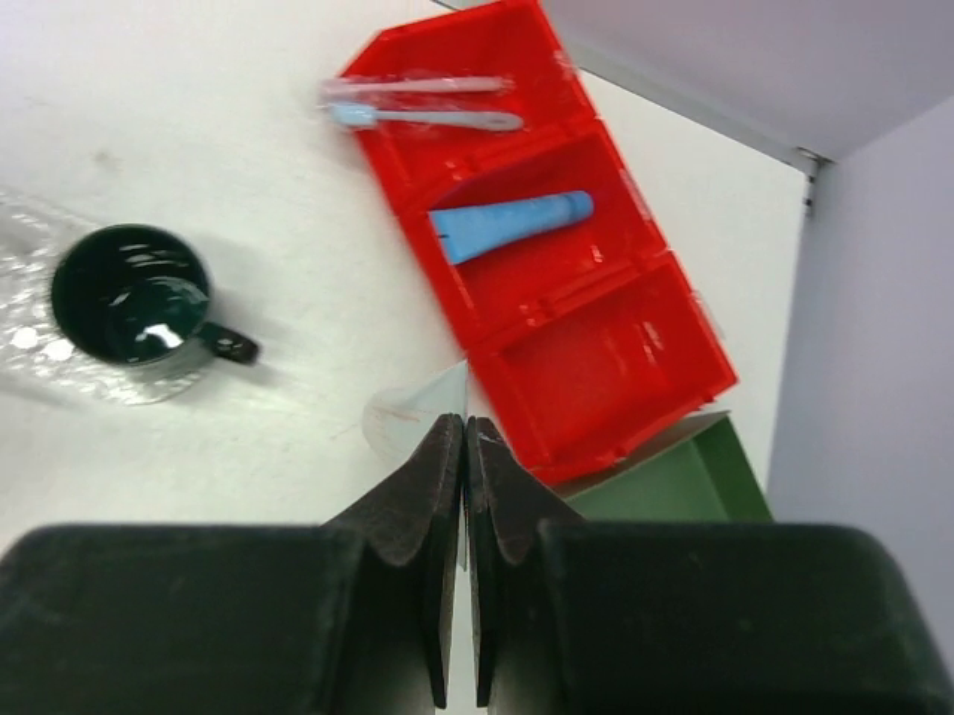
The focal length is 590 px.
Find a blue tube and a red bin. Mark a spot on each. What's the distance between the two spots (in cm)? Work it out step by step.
Blue tube: pixel (509, 225), depth ≈ 47.1 cm
Red bin: pixel (596, 352), depth ≈ 51.5 cm
Gap across the image ≈ 12.9 cm
Depth gap = 51.5 - 47.1 = 4.4 cm
Distance = √(gap across the image² + depth gap²) = √(12.9² + 4.4²) = 13.6 cm
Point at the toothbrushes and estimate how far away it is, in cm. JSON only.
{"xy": [438, 118], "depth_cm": 48.3}
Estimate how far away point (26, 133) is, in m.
0.427
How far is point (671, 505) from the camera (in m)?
0.509
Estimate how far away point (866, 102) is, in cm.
55.8
